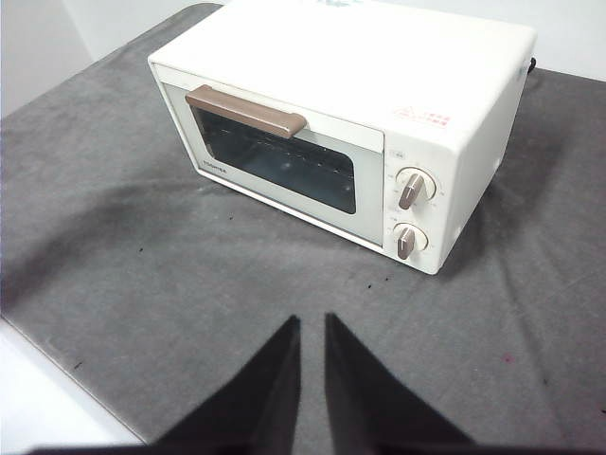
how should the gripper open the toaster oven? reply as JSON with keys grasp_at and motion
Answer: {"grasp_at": "brown handle on the front", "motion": "pull gently outward and down, and let go if it resists"}
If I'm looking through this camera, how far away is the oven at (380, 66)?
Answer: Around 40.7cm.
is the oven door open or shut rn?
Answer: Shut.
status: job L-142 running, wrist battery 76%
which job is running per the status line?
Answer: The status line says job L-142 is running.
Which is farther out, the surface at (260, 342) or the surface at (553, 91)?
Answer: The surface at (553, 91).
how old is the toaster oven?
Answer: Can't tell its age from a photo.
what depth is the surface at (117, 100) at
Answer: Around 80.9cm.
